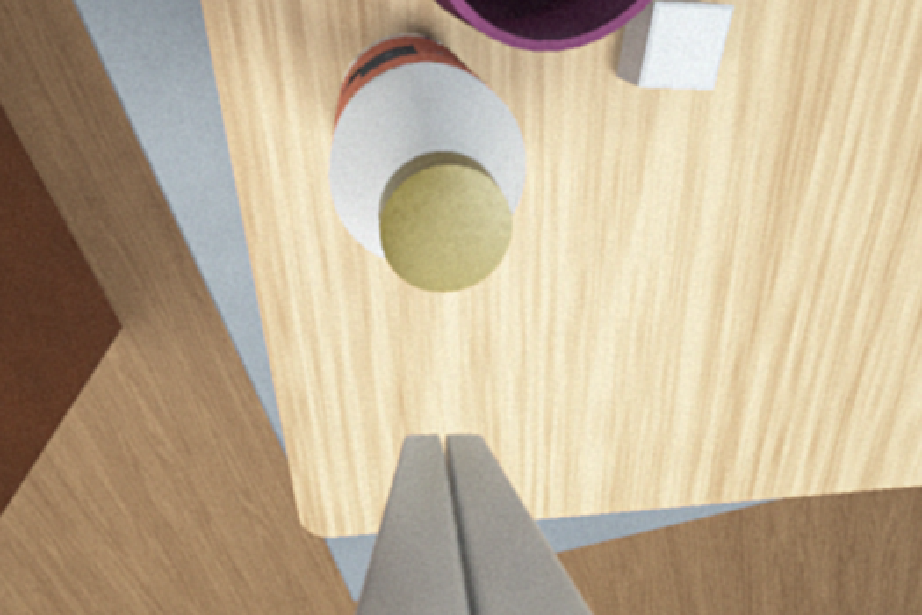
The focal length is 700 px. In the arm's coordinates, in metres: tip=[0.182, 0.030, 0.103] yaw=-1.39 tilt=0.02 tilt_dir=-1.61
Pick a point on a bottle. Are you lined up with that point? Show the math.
Bottle: pixel (436, 190)
Going straight down, the gripper lands at: (409, 259)
Gap right in the image ≈ 0.003 m
Gap up in the image ≈ 0.028 m
Image right, in the arm's axes = (cos(yaw), sin(yaw)) = (cos(-1.39), sin(-1.39)) = (0.180, -0.984)
Image up, in the arm's axes = (-sin(yaw), cos(yaw)) = (0.984, 0.180)
Move = gap right · image right + gap up · image up = 0.003 · (0.180, -0.984) + 0.028 · (0.984, 0.180) = (0.028, 0.002) m
Goal = tip + move = (0.182, 0.030) + (0.028, 0.002) = (0.210, 0.032) m
Length of the move = √(0.028² + 0.002²) = 0.028 m
Lined up (within 0.02 m)? 0.028 ≥ 0.02, so no
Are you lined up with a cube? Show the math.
Cube: pixel (675, 44)
Going straight down, the gripper lands at: (409, 259)
Gap right in the image ≈ 0.104 m
Gap up in the image ≈ 0.045 m
Image right, in the arm's axes = (cos(yaw), sin(yaw)) = (cos(-1.39), sin(-1.39)) = (0.180, -0.984)
Image up, in the arm's axes = (-sin(yaw), cos(yaw)) = (0.984, 0.180)
Move = gap right · image right + gap up · image up = 0.104 · (0.180, -0.984) + 0.045 · (0.984, 0.180) = (0.063, -0.094) m
Goal = tip + move = (0.182, 0.030) + (0.063, -0.094) = (0.245, -0.064) m
Length of the move = √(0.063² + (-0.094)²) = 0.113 m
Lined up (within 0.02 m)? 0.113 ≥ 0.02, so no
